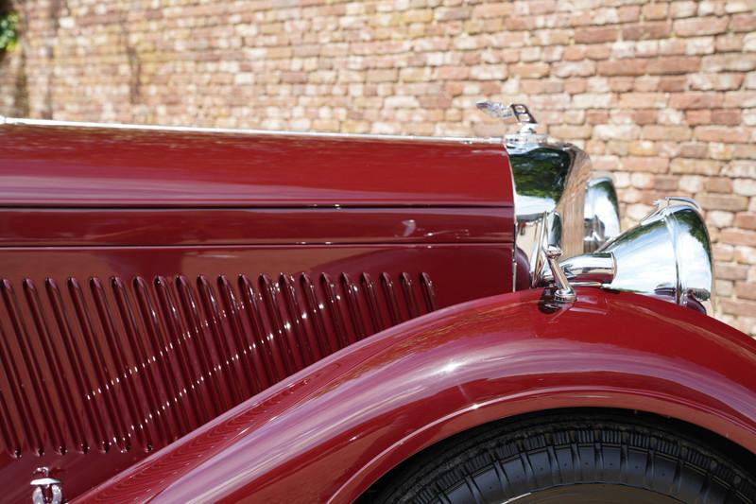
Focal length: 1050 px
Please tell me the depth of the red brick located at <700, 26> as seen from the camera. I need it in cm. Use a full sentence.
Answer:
The range from the camera to the red brick located at <700, 26> is 386.6 cm.
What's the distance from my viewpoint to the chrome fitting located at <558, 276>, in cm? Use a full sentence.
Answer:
Seen from the camera, the chrome fitting located at <558, 276> lies at a depth of 189.2 cm.
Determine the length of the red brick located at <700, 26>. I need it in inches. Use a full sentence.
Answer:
The estimate for the length of the red brick located at <700, 26> is 7.6 in.
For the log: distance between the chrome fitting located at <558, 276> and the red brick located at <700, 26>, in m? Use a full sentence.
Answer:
The red brick located at <700, 26> lies at a distance from the chrome fitting located at <558, 276> of about 2.325 m.
